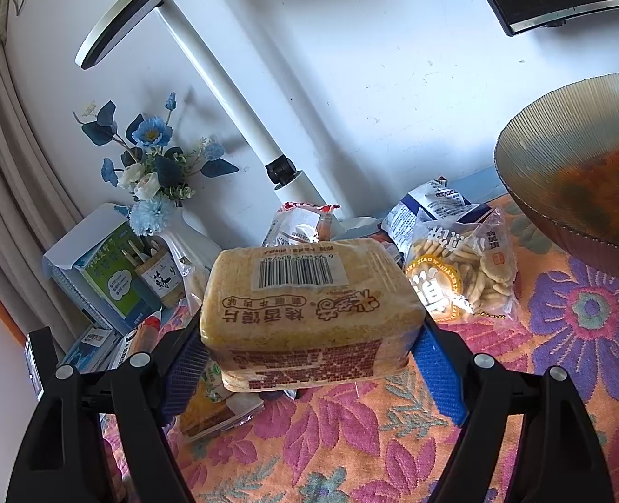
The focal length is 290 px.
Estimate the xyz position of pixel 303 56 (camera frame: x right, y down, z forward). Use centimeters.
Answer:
(-0.8, -24.5, 30.1)

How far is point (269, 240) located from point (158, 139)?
243 millimetres

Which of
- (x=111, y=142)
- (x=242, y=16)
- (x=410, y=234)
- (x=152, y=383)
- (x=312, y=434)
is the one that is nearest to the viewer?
(x=152, y=383)

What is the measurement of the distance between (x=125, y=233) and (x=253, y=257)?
62.9cm

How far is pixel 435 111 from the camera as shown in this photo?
29.7 centimetres

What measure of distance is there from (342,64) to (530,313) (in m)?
0.33

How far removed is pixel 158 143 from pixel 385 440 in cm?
43.3

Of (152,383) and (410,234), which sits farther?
(410,234)

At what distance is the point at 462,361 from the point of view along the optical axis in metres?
0.07

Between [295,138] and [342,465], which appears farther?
[295,138]

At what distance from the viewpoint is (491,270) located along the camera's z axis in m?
0.15

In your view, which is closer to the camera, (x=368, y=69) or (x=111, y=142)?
(x=368, y=69)

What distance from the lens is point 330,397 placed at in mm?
191

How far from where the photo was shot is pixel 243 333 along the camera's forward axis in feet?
0.28

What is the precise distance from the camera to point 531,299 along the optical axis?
0.15m

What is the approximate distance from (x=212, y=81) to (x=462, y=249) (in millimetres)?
310

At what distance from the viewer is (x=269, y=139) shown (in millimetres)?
321

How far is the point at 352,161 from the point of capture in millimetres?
373

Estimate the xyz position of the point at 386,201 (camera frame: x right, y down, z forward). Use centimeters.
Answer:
(11.0, -7.1, 39.3)

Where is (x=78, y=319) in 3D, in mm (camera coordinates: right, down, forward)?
(-687, 219, 633)

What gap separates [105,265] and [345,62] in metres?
0.61

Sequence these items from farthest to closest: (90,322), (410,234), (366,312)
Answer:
(90,322) → (410,234) → (366,312)

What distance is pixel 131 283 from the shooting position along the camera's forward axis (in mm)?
572
